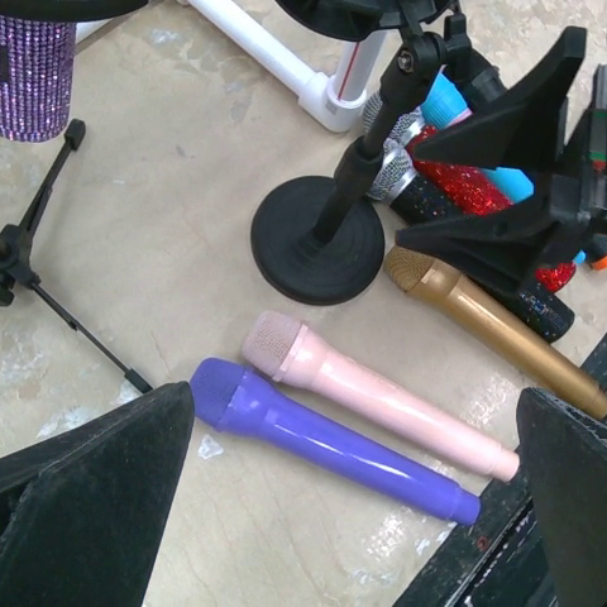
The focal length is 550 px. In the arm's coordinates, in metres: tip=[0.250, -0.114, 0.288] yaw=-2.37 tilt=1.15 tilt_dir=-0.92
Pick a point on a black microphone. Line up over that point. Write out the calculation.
Black microphone: at (402, 189)
Spot straight below the gripper: (275, 441)
Gap right in the image ~ 0.090 m
Gap up in the image ~ 0.201 m
Image right, in the arm's axes = (cos(yaw), sin(yaw)) = (cos(-2.37), sin(-2.37)) = (-0.717, -0.697)
Image up, in the arm's axes = (-sin(yaw), cos(yaw)) = (0.697, -0.717)
Move = gap right * image right + gap up * image up = 0.090 * (-0.717, -0.697) + 0.201 * (0.697, -0.717) = (0.076, -0.207) m
Goal = tip + move = (0.250, -0.114) + (0.076, -0.207) = (0.326, -0.321) m
Distance to move = sqrt(0.076**2 + (-0.207)**2) = 0.221 m
Lined up already (within 0.02 m)? 0.221 >= 0.02, so no
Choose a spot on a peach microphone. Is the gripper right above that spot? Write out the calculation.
Peach microphone: at (286, 350)
Spot straight below the gripper: (275, 441)
Gap right in the image ~ 0.003 m
Gap up in the image ~ 0.060 m
Image right, in the arm's axes = (cos(yaw), sin(yaw)) = (cos(-2.37), sin(-2.37)) = (-0.717, -0.697)
Image up, in the arm's axes = (-sin(yaw), cos(yaw)) = (0.697, -0.717)
Move = gap right * image right + gap up * image up = 0.003 * (-0.717, -0.697) + 0.060 * (0.697, -0.717) = (0.040, -0.045) m
Goal = tip + move = (0.250, -0.114) + (0.040, -0.045) = (0.290, -0.159) m
Distance to move = sqrt(0.040**2 + (-0.045)**2) = 0.060 m
Lined up (within 0.02 m)? 0.060 >= 0.02, so no
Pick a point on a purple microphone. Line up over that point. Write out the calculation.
Purple microphone: at (245, 410)
Spot straight below the gripper: (275, 441)
Gap right in the image ~ -0.021 m
Gap up in the image ~ 0.018 m
Image right, in the arm's axes = (cos(yaw), sin(yaw)) = (cos(-2.37), sin(-2.37)) = (-0.717, -0.697)
Image up, in the arm's axes = (-sin(yaw), cos(yaw)) = (0.697, -0.717)
Move = gap right * image right + gap up * image up = -0.021 * (-0.717, -0.697) + 0.018 * (0.697, -0.717) = (0.028, 0.002) m
Goal = tip + move = (0.250, -0.114) + (0.028, 0.002) = (0.278, -0.112) m
Distance to move = sqrt(0.028**2 + 0.002**2) = 0.028 m
Lined up already (within 0.02 m)? 0.028 >= 0.02, so no
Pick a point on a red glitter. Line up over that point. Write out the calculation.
Red glitter: at (462, 182)
Spot straight below the gripper: (275, 441)
Gap right in the image ~ 0.145 m
Gap up in the image ~ 0.218 m
Image right, in the arm's axes = (cos(yaw), sin(yaw)) = (cos(-2.37), sin(-2.37)) = (-0.717, -0.697)
Image up, in the arm's axes = (-sin(yaw), cos(yaw)) = (0.697, -0.717)
Move = gap right * image right + gap up * image up = 0.145 * (-0.717, -0.697) + 0.218 * (0.697, -0.717) = (0.048, -0.257) m
Goal = tip + move = (0.250, -0.114) + (0.048, -0.257) = (0.298, -0.371) m
Distance to move = sqrt(0.048**2 + (-0.257)**2) = 0.261 m
Lined up already (within 0.02 m)? 0.261 >= 0.02, so no
